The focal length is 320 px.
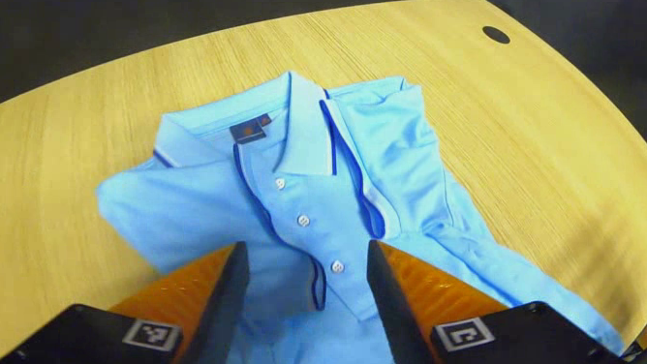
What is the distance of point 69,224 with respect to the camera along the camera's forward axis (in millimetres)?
204

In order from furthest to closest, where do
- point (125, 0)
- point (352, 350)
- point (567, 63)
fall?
point (567, 63) > point (125, 0) > point (352, 350)

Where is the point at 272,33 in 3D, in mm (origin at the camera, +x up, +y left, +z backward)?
(222, 67, -362)

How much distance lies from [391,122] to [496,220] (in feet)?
0.479

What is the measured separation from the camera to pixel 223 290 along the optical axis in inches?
4.29

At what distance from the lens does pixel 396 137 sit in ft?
0.911

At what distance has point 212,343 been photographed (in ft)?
0.270

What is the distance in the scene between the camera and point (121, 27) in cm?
26.9

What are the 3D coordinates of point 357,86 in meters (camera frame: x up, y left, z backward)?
(0.112, -0.037, -0.307)

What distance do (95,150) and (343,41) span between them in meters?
0.335

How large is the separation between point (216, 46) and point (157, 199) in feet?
0.805

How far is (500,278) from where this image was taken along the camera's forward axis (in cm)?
21.5

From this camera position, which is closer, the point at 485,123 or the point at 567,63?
the point at 485,123

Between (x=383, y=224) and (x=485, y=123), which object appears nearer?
(x=383, y=224)

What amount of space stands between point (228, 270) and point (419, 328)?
0.082 metres

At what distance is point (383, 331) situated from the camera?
197 millimetres

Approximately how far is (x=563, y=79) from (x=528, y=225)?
0.341m

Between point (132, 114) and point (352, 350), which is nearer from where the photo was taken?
point (352, 350)

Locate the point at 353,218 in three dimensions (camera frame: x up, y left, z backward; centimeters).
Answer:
(-3.3, -2.3, -24.1)

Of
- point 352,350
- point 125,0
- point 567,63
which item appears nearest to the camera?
point 352,350

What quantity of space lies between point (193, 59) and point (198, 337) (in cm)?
35.2

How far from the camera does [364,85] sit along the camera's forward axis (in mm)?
307

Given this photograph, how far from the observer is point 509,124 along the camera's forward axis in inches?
12.39
